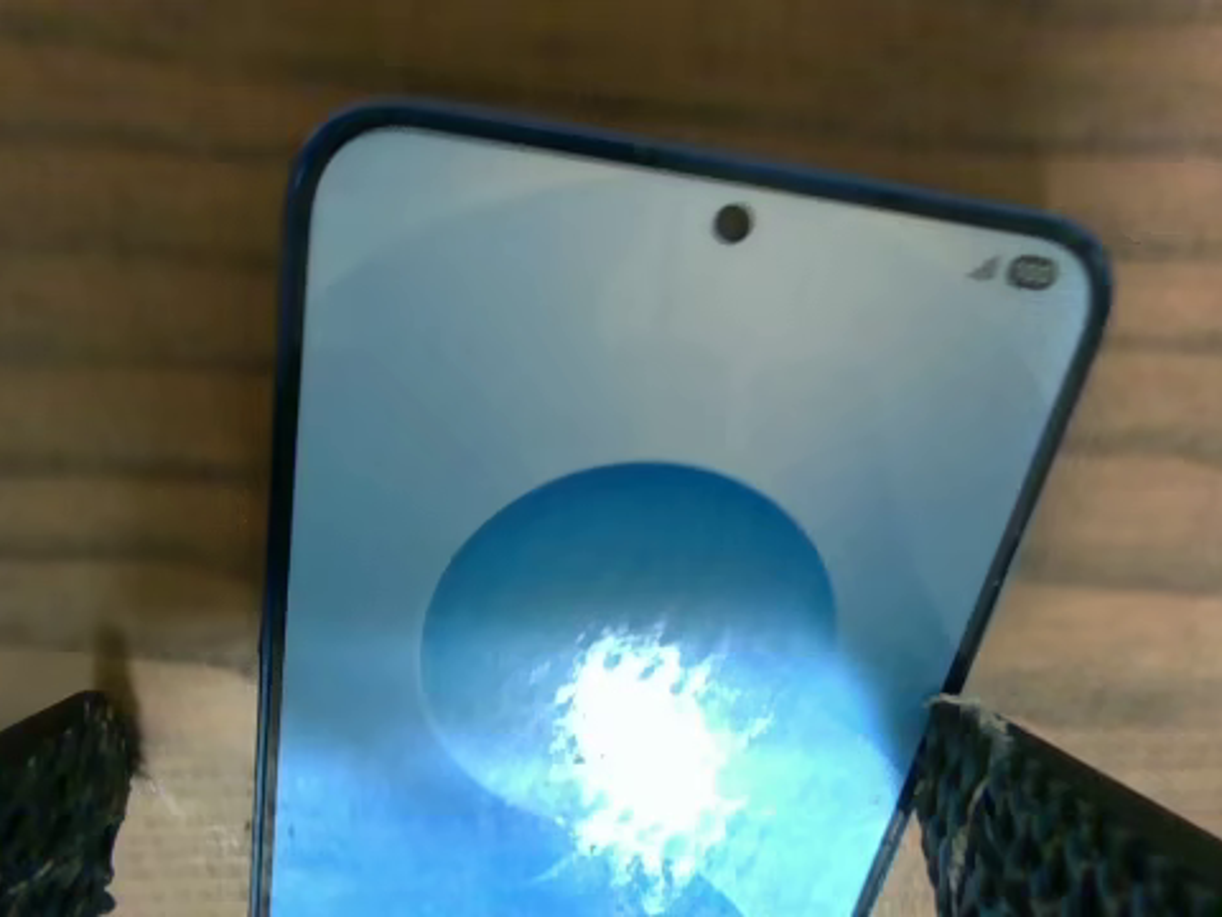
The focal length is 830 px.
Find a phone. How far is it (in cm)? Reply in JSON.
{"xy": [681, 373], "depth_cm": 8.4}
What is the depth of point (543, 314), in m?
0.082
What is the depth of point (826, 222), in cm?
8.1
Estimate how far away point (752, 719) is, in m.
0.099
